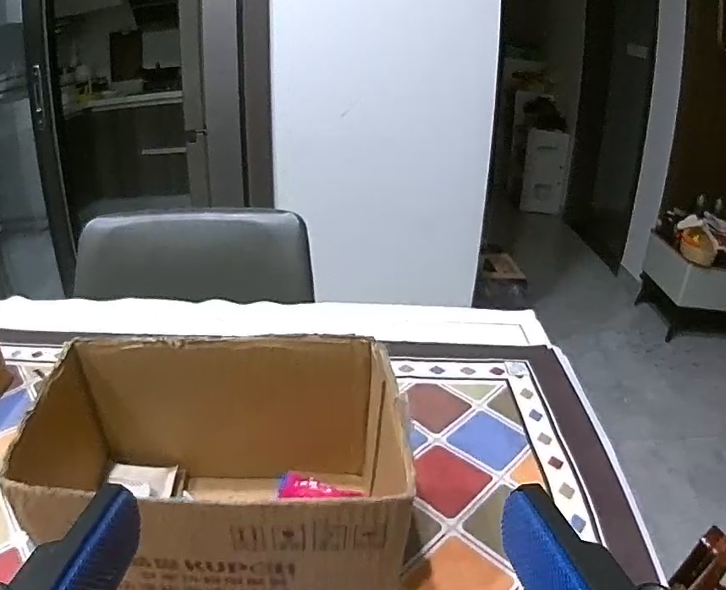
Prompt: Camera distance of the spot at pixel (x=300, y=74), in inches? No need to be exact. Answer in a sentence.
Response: Looking through the camera, the spot at pixel (x=300, y=74) is about 50 in away.

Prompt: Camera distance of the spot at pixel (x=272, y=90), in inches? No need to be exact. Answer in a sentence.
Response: Looking through the camera, the spot at pixel (x=272, y=90) is about 50 in away.

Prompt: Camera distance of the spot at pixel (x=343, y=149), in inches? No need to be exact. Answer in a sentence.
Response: Looking through the camera, the spot at pixel (x=343, y=149) is about 54 in away.

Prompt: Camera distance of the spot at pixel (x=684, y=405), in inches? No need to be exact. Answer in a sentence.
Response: Looking through the camera, the spot at pixel (x=684, y=405) is about 66 in away.

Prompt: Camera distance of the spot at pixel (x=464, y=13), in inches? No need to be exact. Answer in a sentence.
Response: Looking through the camera, the spot at pixel (x=464, y=13) is about 47 in away.

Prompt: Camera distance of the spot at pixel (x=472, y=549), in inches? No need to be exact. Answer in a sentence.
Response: Looking through the camera, the spot at pixel (x=472, y=549) is about 15 in away.

